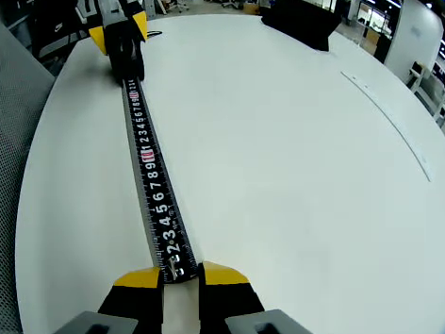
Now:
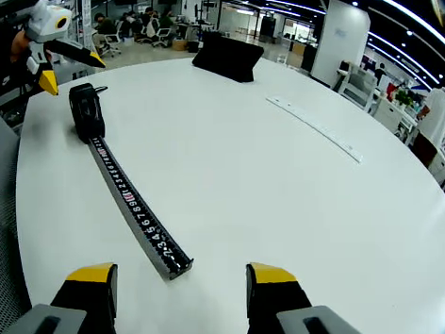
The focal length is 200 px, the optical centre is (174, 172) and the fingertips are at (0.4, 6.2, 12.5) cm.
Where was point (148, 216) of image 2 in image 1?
[164, 188]
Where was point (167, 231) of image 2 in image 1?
[181, 217]
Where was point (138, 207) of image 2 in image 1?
[155, 172]
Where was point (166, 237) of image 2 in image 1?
[178, 225]
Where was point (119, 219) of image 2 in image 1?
[129, 179]
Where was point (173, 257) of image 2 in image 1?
[178, 256]
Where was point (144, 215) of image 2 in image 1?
[160, 185]
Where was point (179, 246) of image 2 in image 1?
[190, 246]
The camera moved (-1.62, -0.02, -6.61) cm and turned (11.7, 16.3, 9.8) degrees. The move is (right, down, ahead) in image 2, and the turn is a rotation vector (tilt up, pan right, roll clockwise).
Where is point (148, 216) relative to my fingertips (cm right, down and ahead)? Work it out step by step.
In image 1: (164, 188)
Lens distortion: small
With the camera's turn undone = (164, 188) rotated by (-11.7, -16.3, -9.8) degrees = (110, 239)
Disparity in x = 110 − 148 = -38 px
Pixels from centre = 110 − 174 = -64 px
Depth = (focal length × move right − pixels from centre × move ahead) ÷ disparity = (200 × (-1.62) − (-64) × (-6.61)) ÷ (-38) = (-324 − 423.04) ÷ (-38) = -747.04 ÷ (-38) = 19.7 cm
Right of the camera ≈ -2.7 cm
Down from the camera ≈ 4.4 cm
Offset = (right, down, depth) − fingertips = (-2.7, 4.4, 19.7) − (0.4, 6.2, 12.5) = (-3.1, -1.8, 7.2) cm
If I closed now, would that point be between the fingertips? no
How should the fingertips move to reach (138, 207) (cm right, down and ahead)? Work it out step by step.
In image 1: (155, 172)
Lens distortion: small
With the camera's turn undone = (155, 172) rotated by (-11.7, -16.3, -9.8) degrees = (97, 224)
Disparity in x = 97 − 138 = -41 px
Pixels from centre = 97 − 174 = -77 px
Depth = (focal length × move right − pixels from centre × move ahead) ÷ disparity = (200 × (-1.62) − (-77) × (-6.61)) ÷ (-41) = (-324 − 508.97) ÷ (-41) = -832.97 ÷ (-41) = 20.3 cm
Right of the camera ≈ -3.8 cm
Down from the camera ≈ 3.6 cm
Offset = (right, down, depth) − fingertips = (-3.8, 3.6, 20.3) − (0.4, 6.2, 12.5) = (-4.2, -2.6, 7.8) cm
If I closed now, would that point be between the fingertips? no
